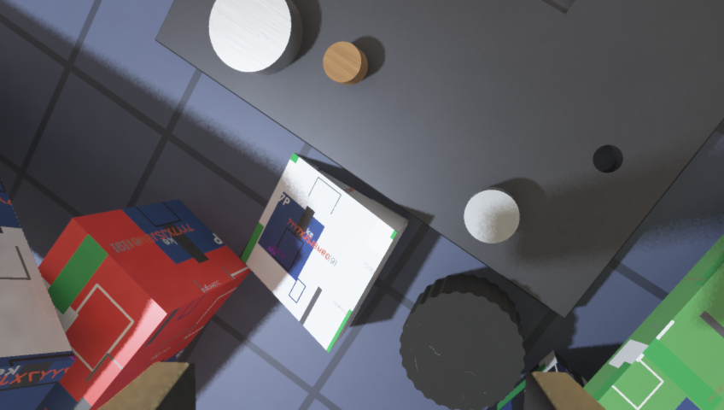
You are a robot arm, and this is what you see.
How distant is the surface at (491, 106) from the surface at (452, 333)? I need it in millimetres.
76
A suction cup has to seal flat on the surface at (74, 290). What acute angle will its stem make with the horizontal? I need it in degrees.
90
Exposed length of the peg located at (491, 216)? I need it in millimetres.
12
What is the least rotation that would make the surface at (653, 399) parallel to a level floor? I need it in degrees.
17
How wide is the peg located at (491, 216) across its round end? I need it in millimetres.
17
